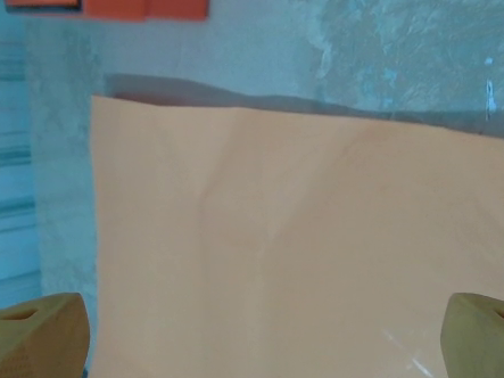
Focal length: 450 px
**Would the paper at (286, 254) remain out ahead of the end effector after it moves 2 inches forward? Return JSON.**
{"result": true}

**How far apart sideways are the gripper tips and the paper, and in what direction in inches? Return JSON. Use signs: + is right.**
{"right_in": 0.4}

